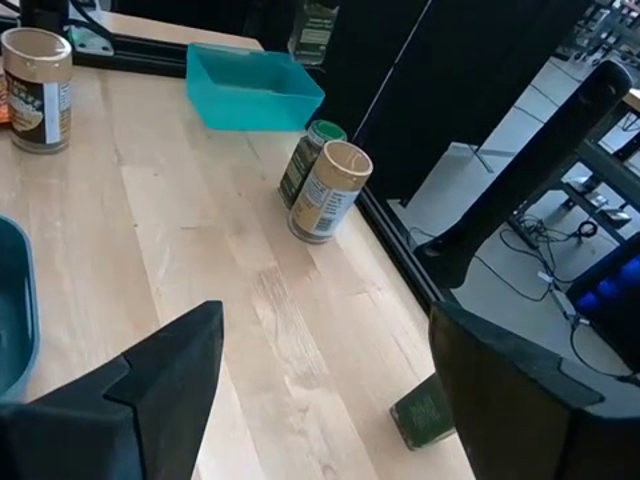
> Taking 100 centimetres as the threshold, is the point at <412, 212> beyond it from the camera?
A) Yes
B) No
A
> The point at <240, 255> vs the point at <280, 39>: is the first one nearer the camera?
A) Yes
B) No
A
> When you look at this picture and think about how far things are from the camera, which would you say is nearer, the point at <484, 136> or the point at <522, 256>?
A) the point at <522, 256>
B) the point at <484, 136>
A
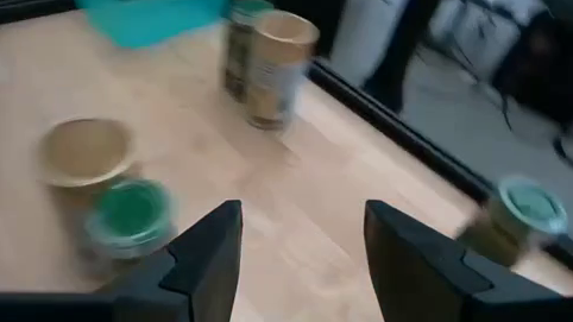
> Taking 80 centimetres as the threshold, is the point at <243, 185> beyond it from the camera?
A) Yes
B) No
B
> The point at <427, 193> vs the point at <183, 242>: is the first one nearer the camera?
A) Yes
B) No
B
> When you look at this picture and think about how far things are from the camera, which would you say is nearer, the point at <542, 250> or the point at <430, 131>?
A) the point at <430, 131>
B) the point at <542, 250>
B
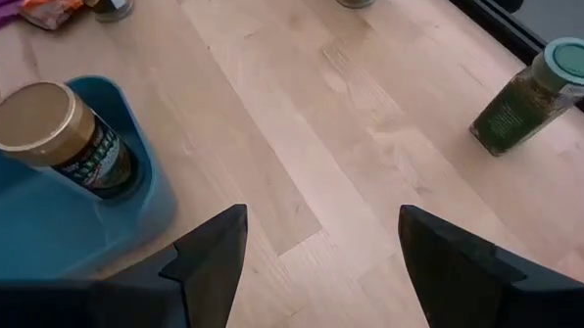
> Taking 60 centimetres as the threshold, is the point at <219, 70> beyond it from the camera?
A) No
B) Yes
A
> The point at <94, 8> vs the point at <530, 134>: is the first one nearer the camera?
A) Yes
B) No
B
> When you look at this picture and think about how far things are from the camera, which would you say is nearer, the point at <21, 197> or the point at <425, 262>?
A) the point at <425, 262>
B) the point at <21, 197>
A
